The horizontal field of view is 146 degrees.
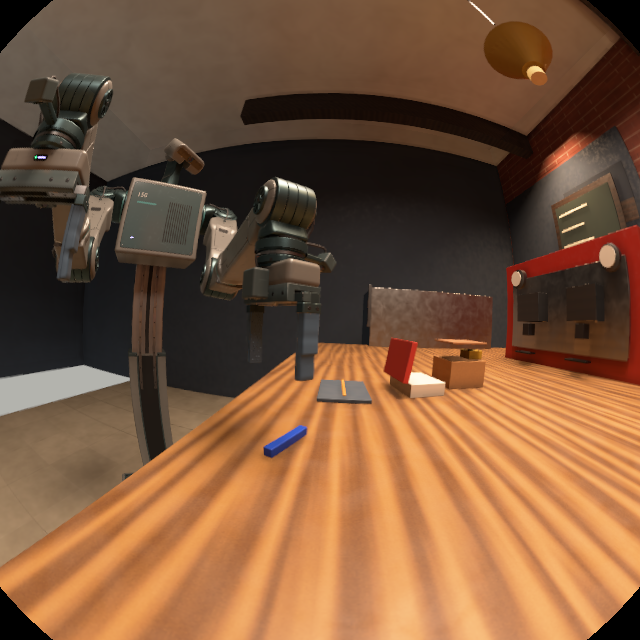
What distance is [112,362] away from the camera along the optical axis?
3253 mm

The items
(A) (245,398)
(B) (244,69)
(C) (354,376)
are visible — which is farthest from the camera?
(B) (244,69)

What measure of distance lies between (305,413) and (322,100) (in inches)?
125.40

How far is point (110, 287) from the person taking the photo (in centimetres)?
326.6

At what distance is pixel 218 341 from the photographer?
3.123m

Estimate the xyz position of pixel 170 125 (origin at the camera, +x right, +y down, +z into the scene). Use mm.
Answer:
(-2147, -2794, 2383)

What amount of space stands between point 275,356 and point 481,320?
7.661 ft

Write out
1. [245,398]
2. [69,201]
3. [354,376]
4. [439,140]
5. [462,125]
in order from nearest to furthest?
[69,201]
[245,398]
[354,376]
[462,125]
[439,140]

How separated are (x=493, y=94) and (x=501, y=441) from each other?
11.548 ft

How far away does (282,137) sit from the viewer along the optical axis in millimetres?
3031

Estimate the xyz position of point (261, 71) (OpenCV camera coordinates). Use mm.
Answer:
(-642, -2729, 1738)

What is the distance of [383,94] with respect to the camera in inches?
80.88

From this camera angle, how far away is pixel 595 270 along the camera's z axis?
0.551 m

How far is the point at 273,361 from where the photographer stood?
307.6cm

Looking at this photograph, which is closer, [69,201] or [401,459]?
[69,201]

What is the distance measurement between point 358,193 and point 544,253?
8.454 ft

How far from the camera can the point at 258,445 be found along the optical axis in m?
0.308

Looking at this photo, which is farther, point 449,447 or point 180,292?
point 180,292

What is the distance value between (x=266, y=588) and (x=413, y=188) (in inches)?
147.77

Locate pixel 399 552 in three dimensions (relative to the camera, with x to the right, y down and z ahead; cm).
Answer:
(6.1, 17.8, 12.7)

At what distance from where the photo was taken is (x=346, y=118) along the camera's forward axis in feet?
7.429

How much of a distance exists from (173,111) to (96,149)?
1811 millimetres

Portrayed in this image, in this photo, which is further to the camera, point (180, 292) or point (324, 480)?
point (180, 292)
